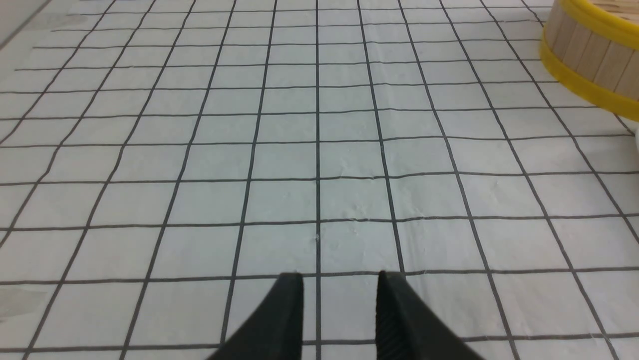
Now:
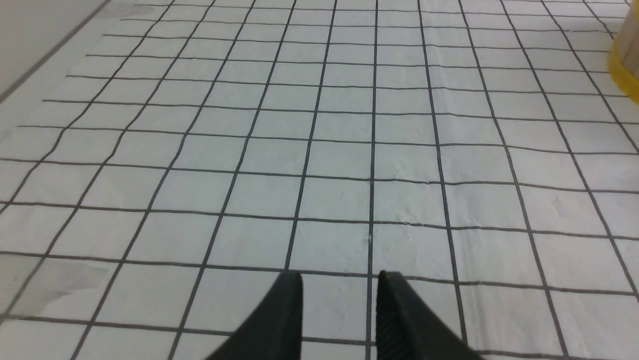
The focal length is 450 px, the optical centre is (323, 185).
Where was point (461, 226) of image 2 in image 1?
[406, 218]
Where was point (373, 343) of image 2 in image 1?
[323, 341]
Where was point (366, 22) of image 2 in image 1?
[306, 22]
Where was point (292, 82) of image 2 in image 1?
[234, 85]
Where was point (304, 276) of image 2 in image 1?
[252, 281]
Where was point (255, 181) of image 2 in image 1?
[199, 189]
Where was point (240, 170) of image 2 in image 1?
[183, 178]
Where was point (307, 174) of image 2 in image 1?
[252, 177]
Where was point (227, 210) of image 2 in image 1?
[170, 220]
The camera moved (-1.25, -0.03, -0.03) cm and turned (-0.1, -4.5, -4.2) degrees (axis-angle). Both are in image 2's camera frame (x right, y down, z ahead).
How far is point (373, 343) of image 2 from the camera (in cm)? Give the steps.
Same point in image 1: (323, 341)
Lens distortion: small
With the camera's turn undone = (323, 341) rotated by (0.1, 4.5, 4.2) degrees = (347, 341)
Disparity in x = 347 − 373 = -26 px
Pixels from centre = 347 − 323 = 24 px
Depth = (focal length × move right − pixels from centre × move ahead) / disparity = (450 × (-1.25) − 24 × (-0.03)) / (-26) = (-562.5 − (-0.72)) / (-26) = -561.78 / (-26) = 21.6 cm
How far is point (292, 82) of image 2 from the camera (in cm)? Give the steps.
Same point in image 1: (234, 85)
Lens distortion: small
With the camera's turn undone = (234, 85) rotated by (0.1, 4.5, 4.2) degrees = (278, 80)
Disparity in x = 278 − 292 = -14 px
Pixels from centre = 278 − 323 = -45 px
Depth = (focal length × move right − pixels from centre × move ahead) / disparity = (450 × (-1.25) − (-45) × (-0.03)) / (-14) = (-562.5 − 1.35) / (-14) = -563.85 / (-14) = 40.3 cm
